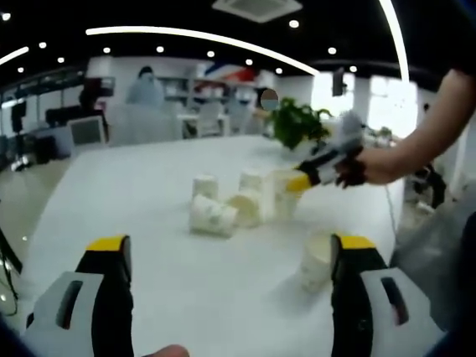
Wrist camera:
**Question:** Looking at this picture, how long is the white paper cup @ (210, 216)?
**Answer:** 8.8 centimetres

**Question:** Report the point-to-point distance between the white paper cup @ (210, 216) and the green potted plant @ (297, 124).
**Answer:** 59.4 centimetres

